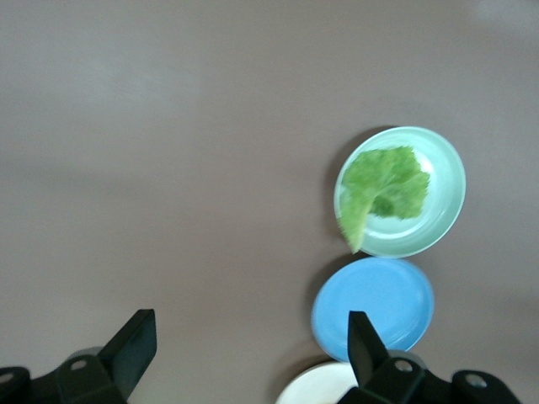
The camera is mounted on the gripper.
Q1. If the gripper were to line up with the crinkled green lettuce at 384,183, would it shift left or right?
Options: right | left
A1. right

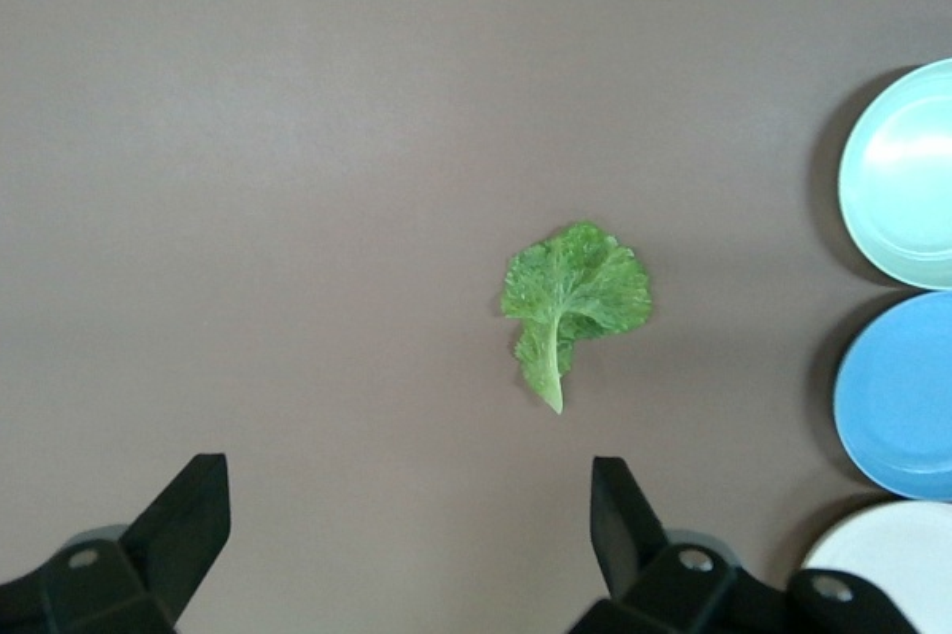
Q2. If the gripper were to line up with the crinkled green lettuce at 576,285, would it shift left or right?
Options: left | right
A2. right

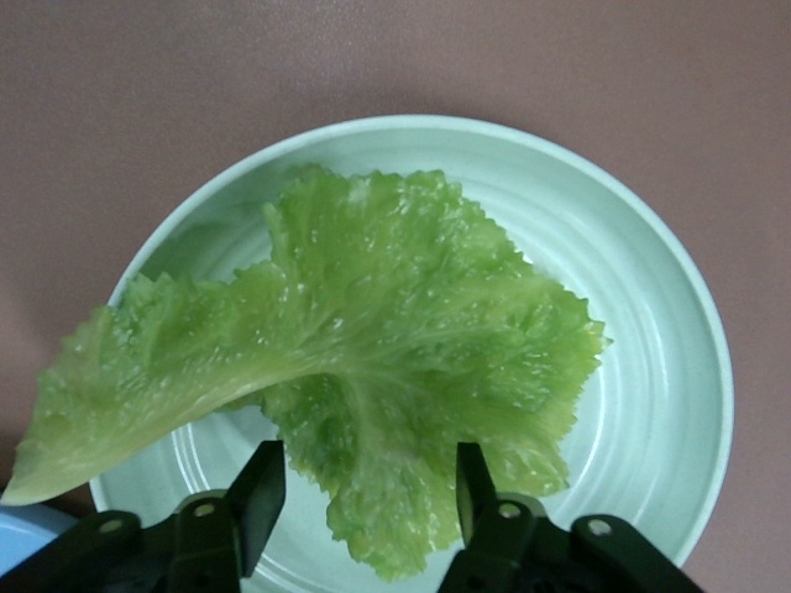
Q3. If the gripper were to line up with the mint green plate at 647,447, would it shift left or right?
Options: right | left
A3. right

